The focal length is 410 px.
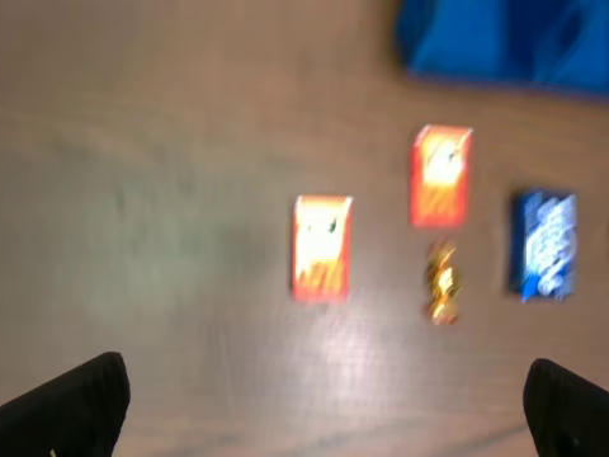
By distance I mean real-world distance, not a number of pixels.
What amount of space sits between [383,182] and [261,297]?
12.0 cm

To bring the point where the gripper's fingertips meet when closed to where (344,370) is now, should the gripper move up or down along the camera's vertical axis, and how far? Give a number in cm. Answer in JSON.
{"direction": "down", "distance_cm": 6.3}

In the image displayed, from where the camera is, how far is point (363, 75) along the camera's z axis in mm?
302

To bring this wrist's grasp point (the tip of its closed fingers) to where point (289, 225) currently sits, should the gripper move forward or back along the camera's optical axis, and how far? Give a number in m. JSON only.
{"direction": "forward", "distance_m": 0.191}

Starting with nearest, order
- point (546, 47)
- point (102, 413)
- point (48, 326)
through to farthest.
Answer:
point (102, 413) < point (48, 326) < point (546, 47)

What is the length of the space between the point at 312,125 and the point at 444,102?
0.344 ft

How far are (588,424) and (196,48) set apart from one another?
0.967 feet

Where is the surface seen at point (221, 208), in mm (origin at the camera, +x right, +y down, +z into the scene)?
(-56, -13, 281)

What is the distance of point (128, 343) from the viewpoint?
10.54 inches

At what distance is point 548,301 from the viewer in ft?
1.03

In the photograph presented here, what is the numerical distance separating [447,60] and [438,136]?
54 mm

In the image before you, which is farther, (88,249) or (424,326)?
(424,326)

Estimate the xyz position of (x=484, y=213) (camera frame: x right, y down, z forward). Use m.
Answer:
(0.138, -0.011, 0.310)

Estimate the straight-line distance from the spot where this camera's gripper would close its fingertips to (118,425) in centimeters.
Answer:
4.9

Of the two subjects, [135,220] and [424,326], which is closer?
[135,220]

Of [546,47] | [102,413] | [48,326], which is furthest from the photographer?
[546,47]

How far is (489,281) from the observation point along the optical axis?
0.31m

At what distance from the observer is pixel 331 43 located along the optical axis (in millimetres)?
300

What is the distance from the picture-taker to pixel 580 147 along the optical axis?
32.6cm

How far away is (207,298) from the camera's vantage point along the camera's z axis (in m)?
0.28

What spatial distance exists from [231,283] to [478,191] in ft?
0.65

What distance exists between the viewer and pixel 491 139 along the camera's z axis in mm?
315

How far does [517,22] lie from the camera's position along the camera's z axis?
283 mm

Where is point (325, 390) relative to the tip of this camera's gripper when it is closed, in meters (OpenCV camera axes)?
(0.011, 0.076, 0.188)

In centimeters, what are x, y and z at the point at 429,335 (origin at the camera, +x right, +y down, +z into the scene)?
(9.2, 7.9, 29.8)

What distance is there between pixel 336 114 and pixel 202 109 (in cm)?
9.4

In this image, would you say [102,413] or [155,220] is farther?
[155,220]
